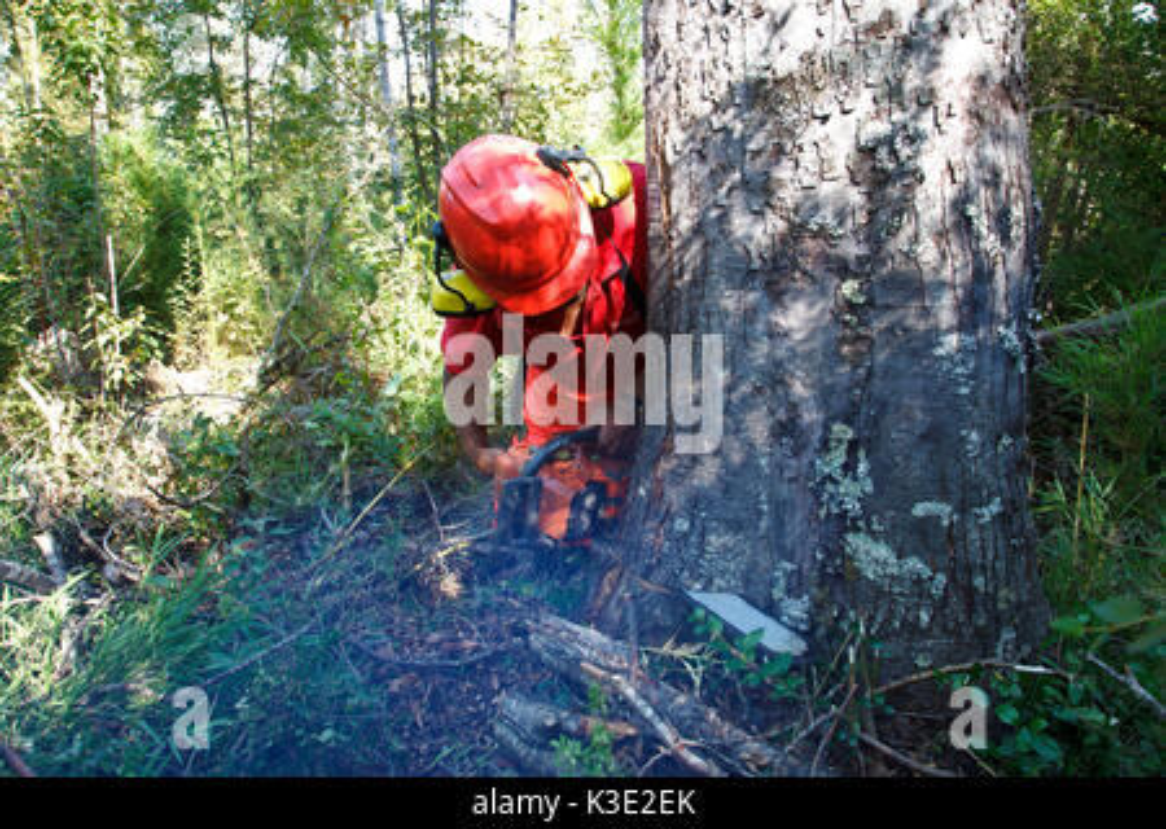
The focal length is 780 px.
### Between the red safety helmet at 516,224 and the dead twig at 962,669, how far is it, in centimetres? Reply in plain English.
A string stretched from the dead twig at 962,669 to the red safety helmet at 516,224 would measure 86 centimetres.

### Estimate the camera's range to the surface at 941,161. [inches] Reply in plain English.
Along the camera's viewing axis, the surface at 941,161 is 37 inches out.

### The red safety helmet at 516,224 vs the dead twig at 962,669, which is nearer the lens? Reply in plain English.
Looking at the red safety helmet at 516,224 and the dead twig at 962,669, what sits nearer the lens is the dead twig.

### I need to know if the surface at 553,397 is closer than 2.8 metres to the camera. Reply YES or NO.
YES

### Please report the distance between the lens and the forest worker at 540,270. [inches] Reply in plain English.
From the viewpoint of this photo, the forest worker at 540,270 is 49 inches away.

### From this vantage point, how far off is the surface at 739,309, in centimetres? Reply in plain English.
The surface at 739,309 lies at roughly 107 centimetres from the camera.

